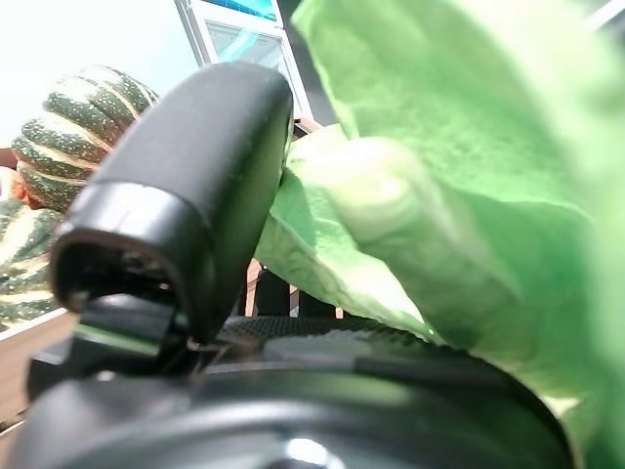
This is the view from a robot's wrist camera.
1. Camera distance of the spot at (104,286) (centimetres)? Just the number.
5.3
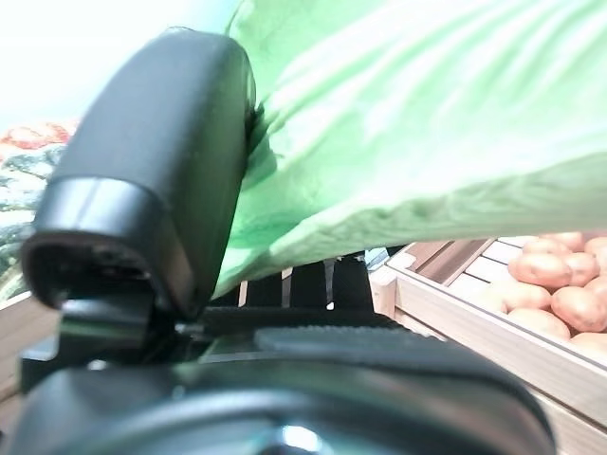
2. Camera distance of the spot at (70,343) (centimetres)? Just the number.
4.8
